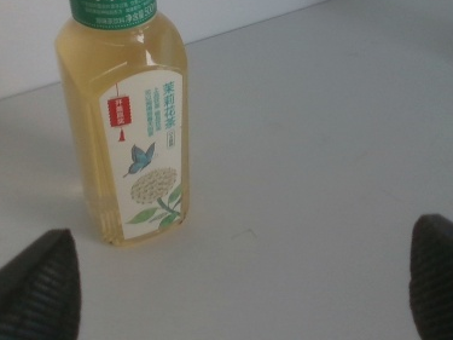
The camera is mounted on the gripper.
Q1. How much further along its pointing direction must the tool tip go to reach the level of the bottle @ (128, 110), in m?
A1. 0.160 meters

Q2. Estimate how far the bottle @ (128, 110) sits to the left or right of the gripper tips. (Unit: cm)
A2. 5.6 centimeters to the left

